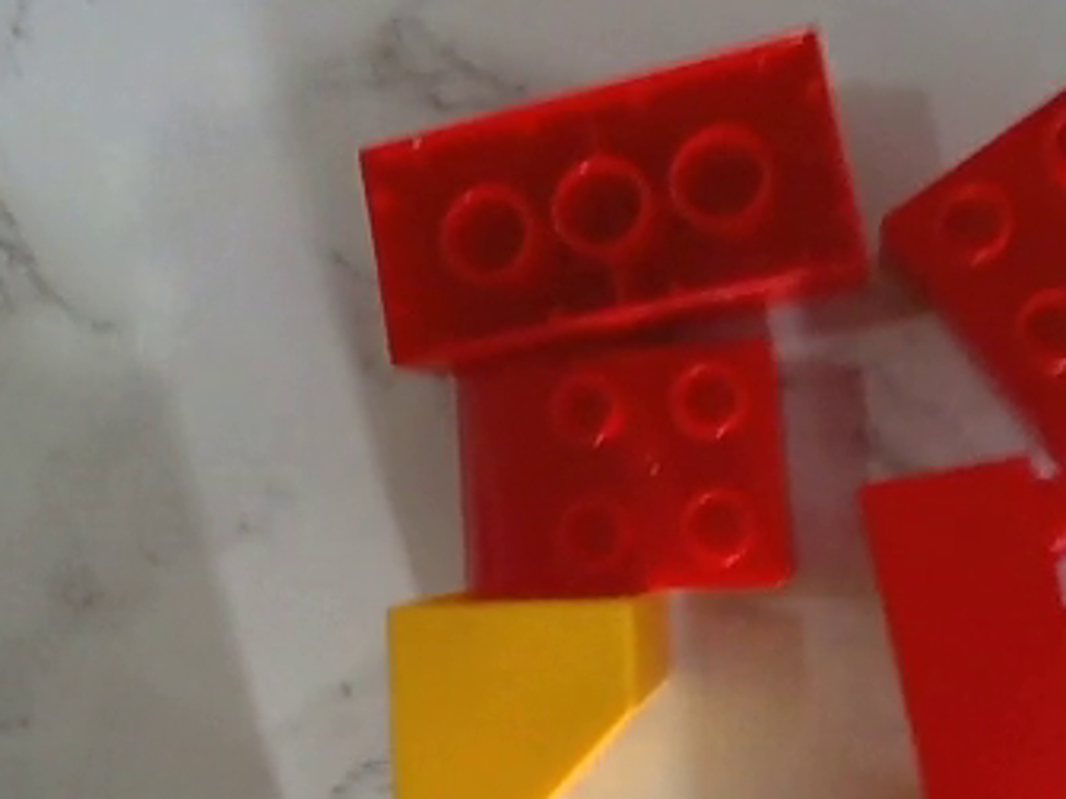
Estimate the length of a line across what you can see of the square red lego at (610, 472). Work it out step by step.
Real span ≈ 4.4 cm
Edge pixels: (466, 483), (782, 461)
Apparent span = √((782 - 466)² + (483 - 461)²) = 317 px
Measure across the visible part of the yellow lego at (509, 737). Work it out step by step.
Real span ≈ 2.7 cm
Edge pixels: (391, 737), (610, 737)
Apparent span = 610 - 391 = 219 px
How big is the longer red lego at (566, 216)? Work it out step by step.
Real span ≈ 6.3 cm
Edge pixels: (379, 258), (840, 156)
Apparent span = √((840 - 379)² + (258 - 156)²) = 472 px
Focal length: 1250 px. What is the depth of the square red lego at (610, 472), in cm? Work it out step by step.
Distance from the camera = focal length · real span / apparent span = 1250 · 4.4 / 317 = 17.4 cm
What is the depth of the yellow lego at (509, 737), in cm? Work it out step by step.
Distance from the camera = focal length · real span / apparent span = 1250 · 2.7 / 219 = 15.4 cm
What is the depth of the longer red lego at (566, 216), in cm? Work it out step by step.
Distance from the camera = focal length · real span / apparent span = 1250 · 6.3 / 472 = 16.7 cm
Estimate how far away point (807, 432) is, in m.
0.18
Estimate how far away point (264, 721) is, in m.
0.20
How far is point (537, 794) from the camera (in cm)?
15.0
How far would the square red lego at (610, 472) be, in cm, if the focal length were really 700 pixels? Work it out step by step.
Distance from the camera = focal length · real span / apparent span = 700 · 4.4 / 317 = 9.7 cm
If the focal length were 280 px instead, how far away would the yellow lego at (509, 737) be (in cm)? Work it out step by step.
Distance from the camera = focal length · real span / apparent span = 280 · 2.7 / 219 = 3.5 cm
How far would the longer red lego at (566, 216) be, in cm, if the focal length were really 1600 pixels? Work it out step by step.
Distance from the camera = focal length · real span / apparent span = 1600 · 6.3 / 472 = 21.4 cm
